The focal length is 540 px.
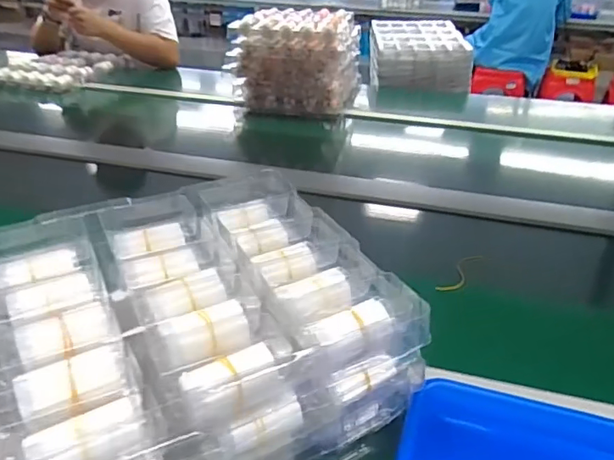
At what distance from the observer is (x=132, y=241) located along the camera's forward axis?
533 millimetres

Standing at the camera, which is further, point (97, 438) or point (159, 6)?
point (159, 6)

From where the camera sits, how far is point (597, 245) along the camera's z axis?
1.479 m

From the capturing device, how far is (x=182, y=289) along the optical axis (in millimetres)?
459

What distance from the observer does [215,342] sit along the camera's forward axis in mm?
417

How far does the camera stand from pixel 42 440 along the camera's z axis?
33.1 centimetres

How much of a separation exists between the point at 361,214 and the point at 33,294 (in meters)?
0.820

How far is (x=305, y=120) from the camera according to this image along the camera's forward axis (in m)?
1.480

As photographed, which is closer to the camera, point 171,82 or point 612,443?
point 612,443

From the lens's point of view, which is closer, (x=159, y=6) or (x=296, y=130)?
(x=296, y=130)

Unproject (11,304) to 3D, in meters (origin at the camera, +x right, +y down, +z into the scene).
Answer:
(-0.239, 0.060, 0.440)

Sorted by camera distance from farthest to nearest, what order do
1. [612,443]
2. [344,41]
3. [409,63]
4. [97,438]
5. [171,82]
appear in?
1. [171,82]
2. [409,63]
3. [344,41]
4. [612,443]
5. [97,438]

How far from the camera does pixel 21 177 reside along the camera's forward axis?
2.076 meters

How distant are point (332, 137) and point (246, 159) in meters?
0.265

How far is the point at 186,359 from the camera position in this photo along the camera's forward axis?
403 mm

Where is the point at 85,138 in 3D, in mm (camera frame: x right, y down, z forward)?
(-833, -344, 2041)

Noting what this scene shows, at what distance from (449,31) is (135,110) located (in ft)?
3.824

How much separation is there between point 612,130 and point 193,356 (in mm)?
1350

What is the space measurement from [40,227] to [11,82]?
1.374 meters

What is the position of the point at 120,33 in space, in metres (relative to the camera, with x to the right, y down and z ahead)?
(-0.616, -0.651, 1.795)

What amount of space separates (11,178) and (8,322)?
1.876 m

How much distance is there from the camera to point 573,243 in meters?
1.570

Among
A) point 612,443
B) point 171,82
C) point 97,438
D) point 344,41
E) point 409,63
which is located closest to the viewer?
point 97,438
